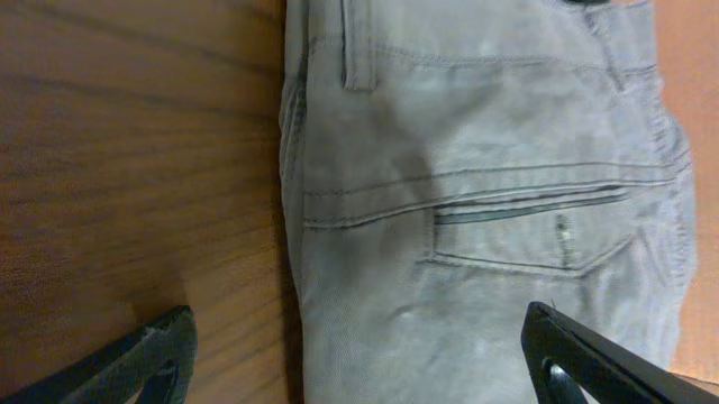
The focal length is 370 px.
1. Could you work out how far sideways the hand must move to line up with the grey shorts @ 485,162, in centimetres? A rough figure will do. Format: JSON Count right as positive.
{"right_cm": 5}
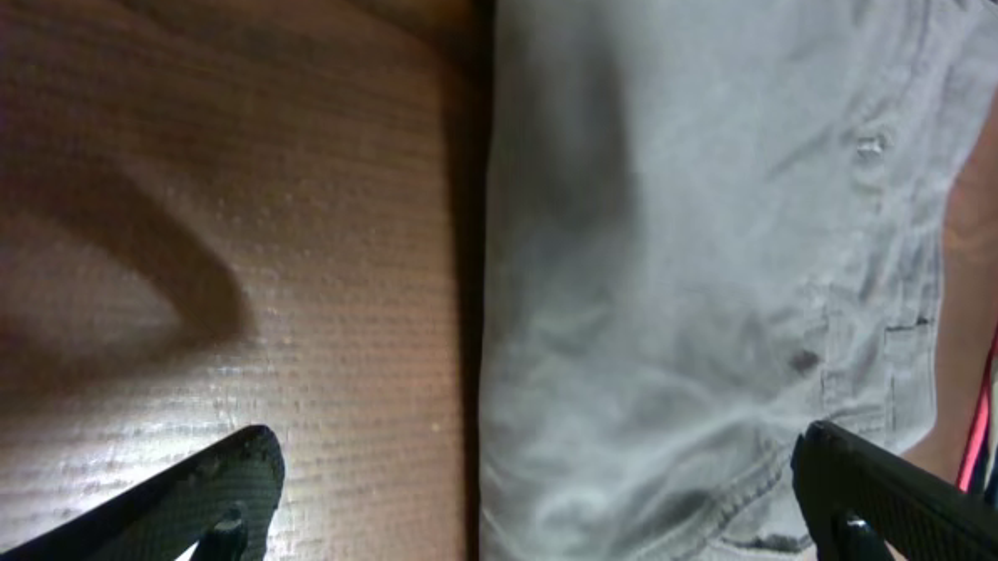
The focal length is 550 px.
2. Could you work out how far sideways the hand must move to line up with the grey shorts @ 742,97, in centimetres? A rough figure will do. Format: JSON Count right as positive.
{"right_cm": 6}
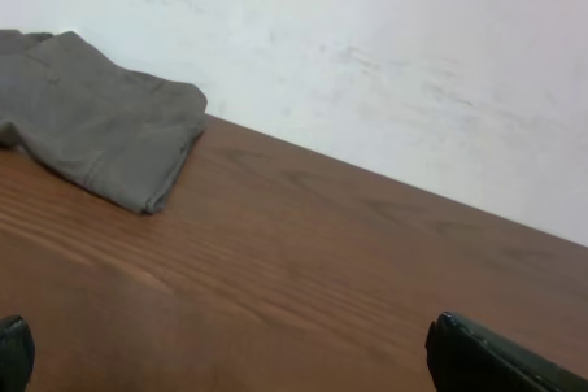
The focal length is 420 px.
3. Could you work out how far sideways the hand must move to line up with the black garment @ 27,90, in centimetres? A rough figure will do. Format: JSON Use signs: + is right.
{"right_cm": -21}
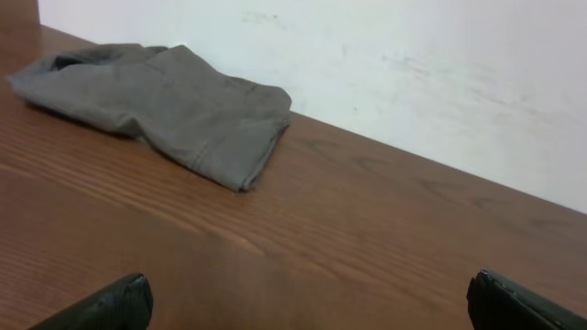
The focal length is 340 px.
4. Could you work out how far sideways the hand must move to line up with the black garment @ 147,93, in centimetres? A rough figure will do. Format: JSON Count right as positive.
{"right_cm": -21}
